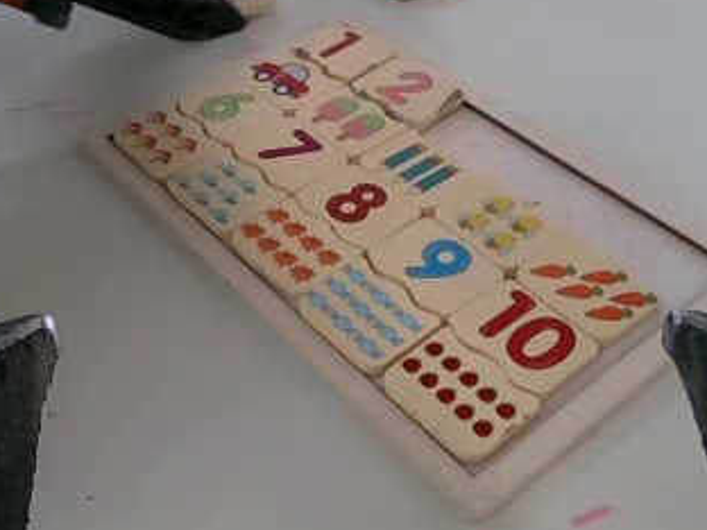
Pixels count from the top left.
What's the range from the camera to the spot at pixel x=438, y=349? Around 25.2 centimetres.
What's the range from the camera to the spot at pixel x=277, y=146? Around 31.5 centimetres.
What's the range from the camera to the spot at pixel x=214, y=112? Around 33.0 centimetres.
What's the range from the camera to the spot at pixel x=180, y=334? Around 26.0 centimetres.
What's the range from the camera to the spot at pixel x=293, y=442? Around 23.3 centimetres.
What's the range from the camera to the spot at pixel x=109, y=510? Around 21.9 centimetres.
